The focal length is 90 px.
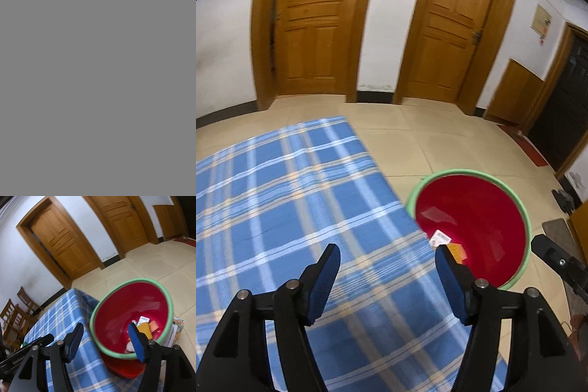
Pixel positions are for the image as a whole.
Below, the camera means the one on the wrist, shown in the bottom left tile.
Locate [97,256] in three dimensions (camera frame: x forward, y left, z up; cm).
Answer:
(166.1, 1.1, 71.1)

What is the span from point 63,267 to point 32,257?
2.672 ft

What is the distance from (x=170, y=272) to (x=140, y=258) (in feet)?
2.212

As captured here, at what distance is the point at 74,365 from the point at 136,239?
2.242 metres

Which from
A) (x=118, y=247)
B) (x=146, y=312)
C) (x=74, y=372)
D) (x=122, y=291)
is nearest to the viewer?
(x=74, y=372)

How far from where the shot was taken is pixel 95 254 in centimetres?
163.2

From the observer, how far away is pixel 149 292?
27.4 centimetres

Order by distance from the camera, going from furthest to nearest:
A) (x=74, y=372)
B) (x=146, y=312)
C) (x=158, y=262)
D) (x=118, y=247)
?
(x=118, y=247) > (x=158, y=262) > (x=146, y=312) > (x=74, y=372)

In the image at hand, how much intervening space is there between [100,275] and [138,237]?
4.100ft

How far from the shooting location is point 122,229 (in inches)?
60.52

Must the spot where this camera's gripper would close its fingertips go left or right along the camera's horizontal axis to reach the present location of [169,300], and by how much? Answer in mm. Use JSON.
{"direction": "right", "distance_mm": 155}

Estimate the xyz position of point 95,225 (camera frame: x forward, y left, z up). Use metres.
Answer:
(1.290, 0.060, 1.195)

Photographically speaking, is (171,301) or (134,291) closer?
(171,301)

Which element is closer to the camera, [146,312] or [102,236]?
[146,312]

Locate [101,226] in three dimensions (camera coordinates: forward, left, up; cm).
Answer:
(131.3, -3.9, 118.6)

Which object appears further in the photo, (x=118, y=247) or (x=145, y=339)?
(x=118, y=247)

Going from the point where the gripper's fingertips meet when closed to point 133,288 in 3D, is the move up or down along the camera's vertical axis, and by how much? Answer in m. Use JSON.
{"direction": "up", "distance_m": 0.066}

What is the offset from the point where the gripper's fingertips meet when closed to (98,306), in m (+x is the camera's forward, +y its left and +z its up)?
(0.196, 0.010, 0.001)

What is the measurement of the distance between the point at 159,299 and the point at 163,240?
2.143m

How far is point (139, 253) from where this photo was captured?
1565 mm

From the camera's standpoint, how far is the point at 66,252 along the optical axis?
70.91 inches

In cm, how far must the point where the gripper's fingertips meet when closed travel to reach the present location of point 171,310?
15.4

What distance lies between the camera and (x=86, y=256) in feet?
6.098

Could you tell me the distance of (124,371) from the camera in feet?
0.547

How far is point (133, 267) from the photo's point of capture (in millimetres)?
1337

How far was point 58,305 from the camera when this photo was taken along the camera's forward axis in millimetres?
452

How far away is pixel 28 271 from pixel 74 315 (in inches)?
82.22
